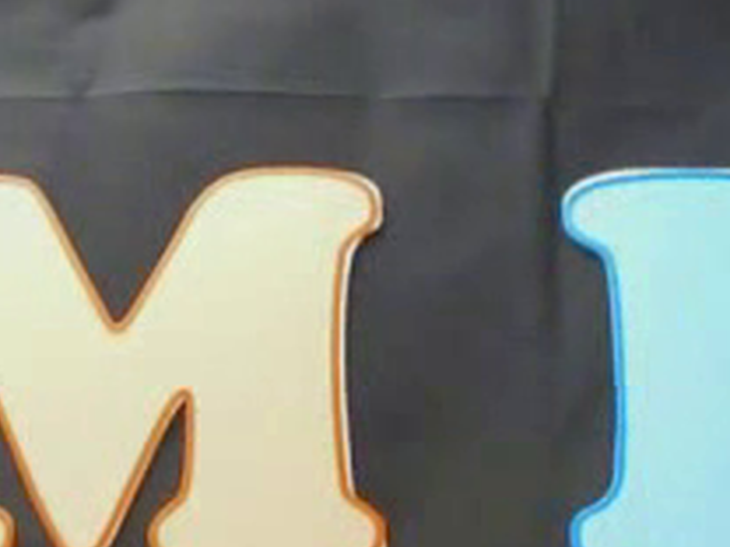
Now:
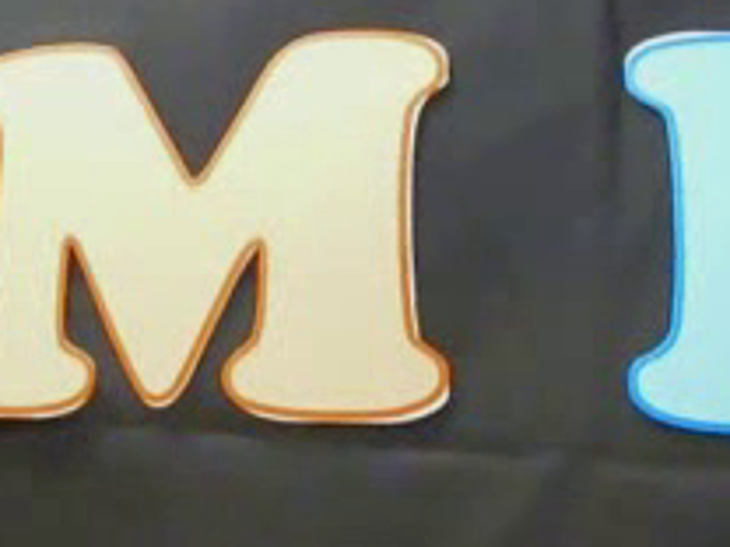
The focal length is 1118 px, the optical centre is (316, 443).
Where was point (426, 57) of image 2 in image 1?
[358, 196]
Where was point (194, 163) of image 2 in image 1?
[117, 307]
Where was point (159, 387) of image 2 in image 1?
[82, 545]
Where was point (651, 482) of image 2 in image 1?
out of view
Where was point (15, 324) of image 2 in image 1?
out of view
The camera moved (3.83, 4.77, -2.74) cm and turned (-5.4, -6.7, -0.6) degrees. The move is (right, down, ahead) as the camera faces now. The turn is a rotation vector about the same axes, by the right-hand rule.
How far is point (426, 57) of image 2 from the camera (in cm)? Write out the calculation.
Same point in image 1: (358, 196)
Lens distortion: too large to triangulate
Estimated depth ≈ 73.2 cm
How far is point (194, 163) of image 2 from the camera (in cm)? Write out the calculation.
Same point in image 1: (117, 307)
Lens distortion: too large to triangulate
Estimated depth ≈ 76.2 cm
